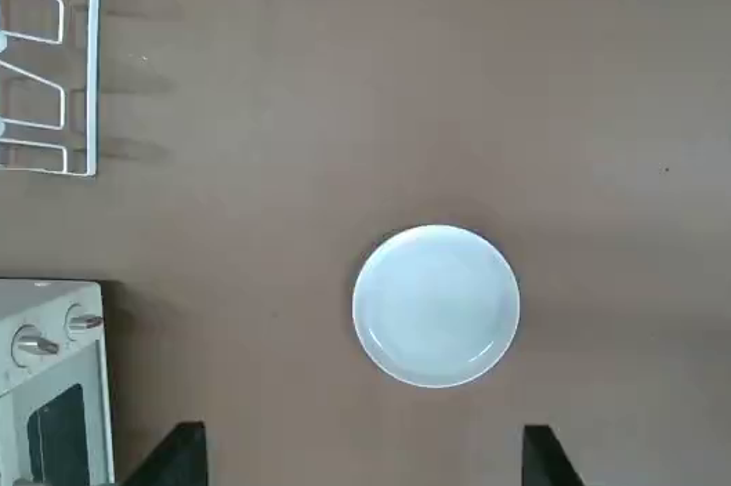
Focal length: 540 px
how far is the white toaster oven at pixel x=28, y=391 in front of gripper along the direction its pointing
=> 29.3 cm
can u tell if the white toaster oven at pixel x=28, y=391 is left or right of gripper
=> left
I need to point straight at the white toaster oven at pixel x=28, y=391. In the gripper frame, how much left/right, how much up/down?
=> left: 31.9 cm / down: 10.4 cm
